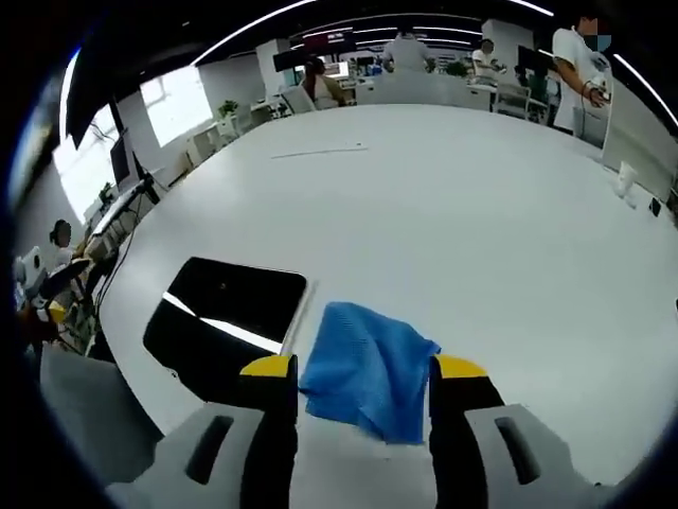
1. What's the distance from my viewpoint to the blue cleaning cloth at (370, 366)? No need to be exact.
It's 14 cm away.
2. What depth would a depth sensor at the camera report for the point at (298, 144)? No need to be exact.
It's 53 cm away.
3. How much farther into the scene does the point at (237, 112) lie than the point at (353, 326)? No need to be exact.
I'd say 249 cm.
4. Estimate the true distance between the point at (395, 202) and the blue cleaning cloth at (370, 366). No need to be exact.
Roughly 21 cm.
5. Compute the depth of the point at (395, 202) in camera coordinates. No need to be exact.
Somewhere near 28 cm.
6. Camera distance of the point at (482, 181)? No need to be exact.
About 29 cm.
